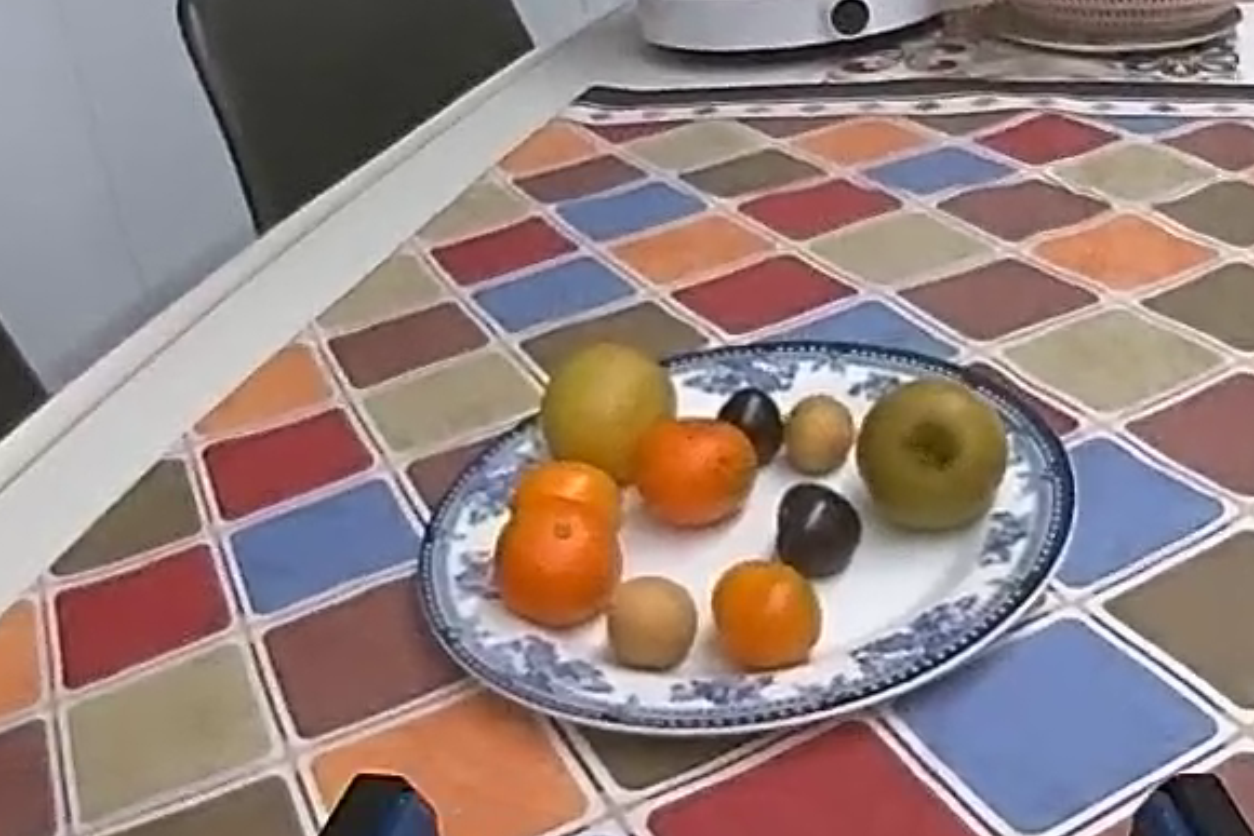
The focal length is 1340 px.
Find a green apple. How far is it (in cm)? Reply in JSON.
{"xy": [926, 446], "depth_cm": 41.4}
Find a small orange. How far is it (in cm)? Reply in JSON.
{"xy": [768, 623], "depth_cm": 37.4}
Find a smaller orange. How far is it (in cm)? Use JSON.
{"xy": [552, 554], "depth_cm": 40.0}
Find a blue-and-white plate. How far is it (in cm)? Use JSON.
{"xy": [913, 603], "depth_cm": 39.8}
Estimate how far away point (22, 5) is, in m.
1.077
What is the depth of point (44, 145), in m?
1.129
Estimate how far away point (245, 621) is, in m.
0.437
